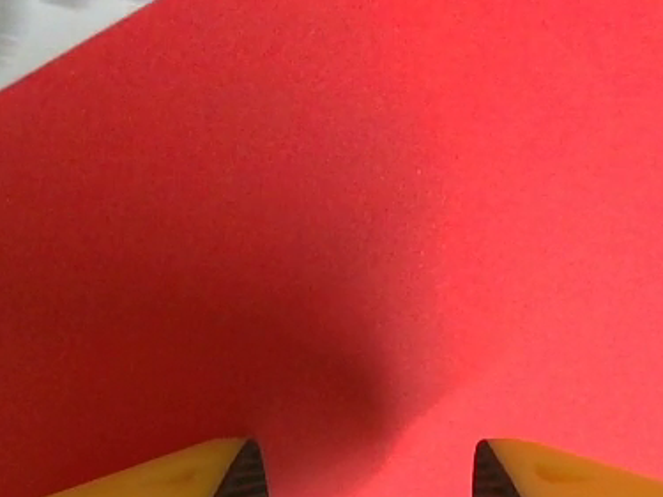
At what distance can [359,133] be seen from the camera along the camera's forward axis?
92 millimetres

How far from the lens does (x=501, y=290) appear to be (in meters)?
0.107

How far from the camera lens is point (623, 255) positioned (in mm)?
115

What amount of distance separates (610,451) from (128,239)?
93 millimetres

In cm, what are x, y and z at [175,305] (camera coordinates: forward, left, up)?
(8.8, 1.9, -0.7)

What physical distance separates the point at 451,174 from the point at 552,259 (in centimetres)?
2.4

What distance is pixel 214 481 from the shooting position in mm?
78

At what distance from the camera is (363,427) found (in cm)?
10.2

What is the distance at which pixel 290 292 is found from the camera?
0.093 m

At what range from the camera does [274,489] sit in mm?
100

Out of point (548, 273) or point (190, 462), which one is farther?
point (548, 273)

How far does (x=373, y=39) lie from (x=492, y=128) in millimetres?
23

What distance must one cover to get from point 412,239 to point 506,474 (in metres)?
0.035

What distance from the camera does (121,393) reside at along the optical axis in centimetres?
8.8

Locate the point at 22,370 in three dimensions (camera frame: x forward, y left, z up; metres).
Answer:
(0.082, 0.036, -0.014)

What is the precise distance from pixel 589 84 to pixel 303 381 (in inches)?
2.46

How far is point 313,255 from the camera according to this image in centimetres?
9.3

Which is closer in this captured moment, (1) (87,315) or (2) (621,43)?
(1) (87,315)

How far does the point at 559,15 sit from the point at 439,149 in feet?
0.091

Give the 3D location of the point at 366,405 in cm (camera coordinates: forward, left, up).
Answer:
(10.2, -0.5, -2.3)
